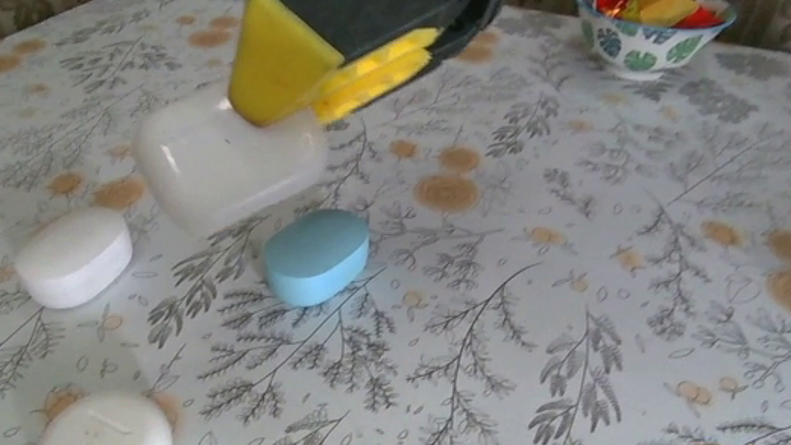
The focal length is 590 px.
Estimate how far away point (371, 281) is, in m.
0.311
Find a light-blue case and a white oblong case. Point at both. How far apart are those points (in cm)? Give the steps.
Light-blue case: pixel (316, 255), depth ≈ 29.1 cm
White oblong case: pixel (73, 258), depth ≈ 28.6 cm
Gap across the image ≈ 11.8 cm
Depth gap = 29.1 - 28.6 = 0.5 cm
Total distance = √(gap across the image² + depth gap²) = √(11.8² + 0.5²) = 11.8 cm
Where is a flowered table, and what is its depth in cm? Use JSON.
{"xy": [554, 357], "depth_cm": 27.6}
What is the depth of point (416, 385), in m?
0.264
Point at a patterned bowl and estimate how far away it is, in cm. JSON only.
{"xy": [653, 20], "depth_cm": 46.8}
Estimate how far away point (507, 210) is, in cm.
35.8
